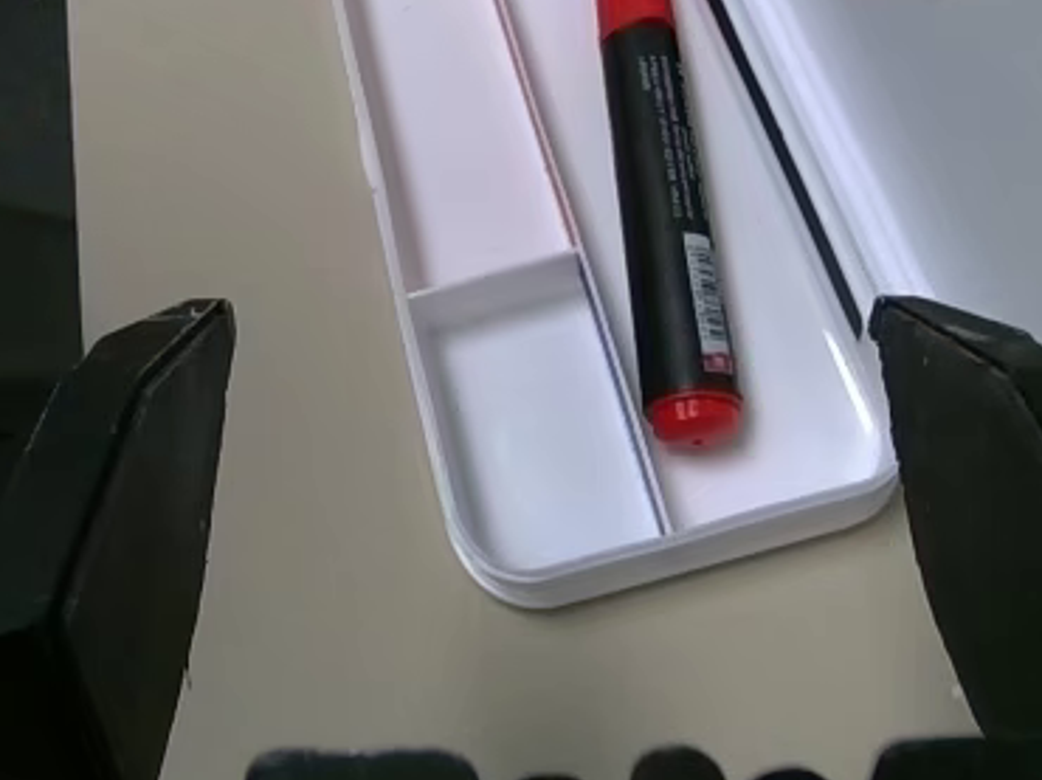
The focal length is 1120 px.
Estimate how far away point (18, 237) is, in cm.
45.3
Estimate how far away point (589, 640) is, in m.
0.199
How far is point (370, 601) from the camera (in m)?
0.208
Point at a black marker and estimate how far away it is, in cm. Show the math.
Location: (660, 223)
Endpoints: (619, 198), (702, 184)
Apparent span = √((702 − 619)² + (198 − 184)²) = 84 px
True span ≈ 1.7 cm
Distance from the camera = focal length × true span / apparent span = 1120 × 1.7 / 84 = 22.7 cm
